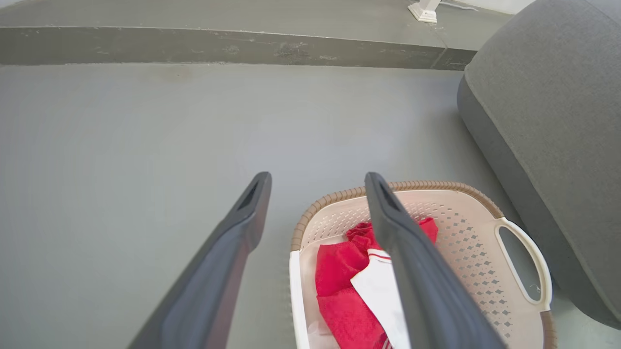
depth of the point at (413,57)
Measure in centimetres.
~64.2 centimetres
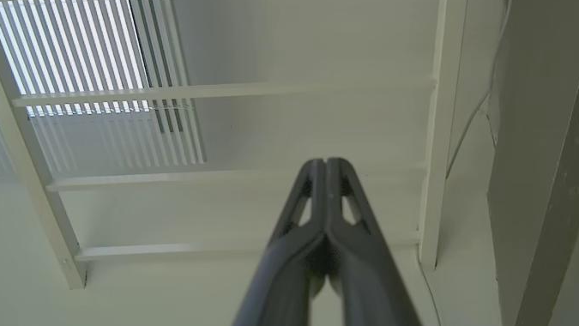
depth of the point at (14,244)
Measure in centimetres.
~112.9 centimetres
